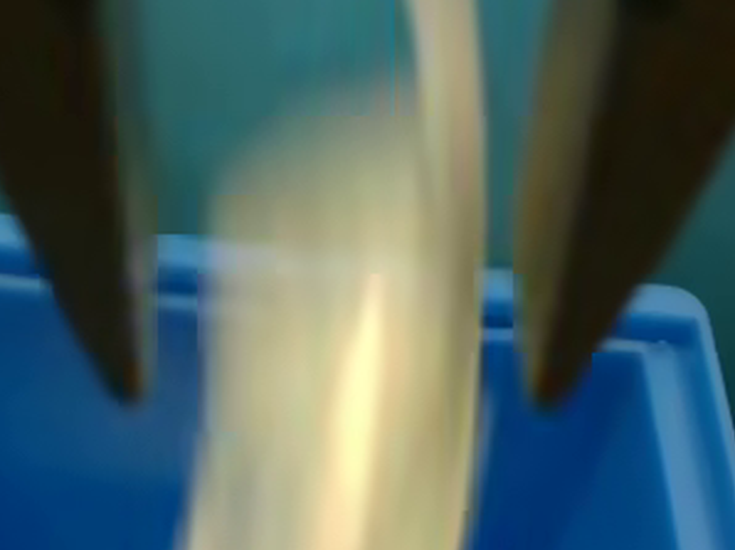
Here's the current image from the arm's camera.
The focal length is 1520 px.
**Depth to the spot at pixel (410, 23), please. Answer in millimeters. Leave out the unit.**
399

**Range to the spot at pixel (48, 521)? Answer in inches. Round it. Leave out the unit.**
12

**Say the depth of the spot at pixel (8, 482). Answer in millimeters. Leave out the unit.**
290

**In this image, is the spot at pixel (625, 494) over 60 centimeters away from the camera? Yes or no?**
No.

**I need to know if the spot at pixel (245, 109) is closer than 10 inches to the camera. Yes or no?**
No.

